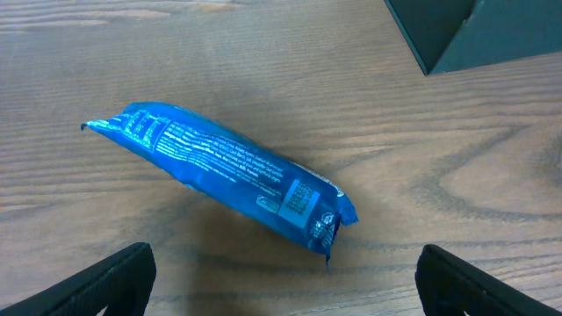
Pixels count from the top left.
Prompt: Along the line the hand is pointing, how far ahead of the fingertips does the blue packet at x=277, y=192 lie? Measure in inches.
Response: 2.7 in

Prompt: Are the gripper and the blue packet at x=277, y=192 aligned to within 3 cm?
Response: yep

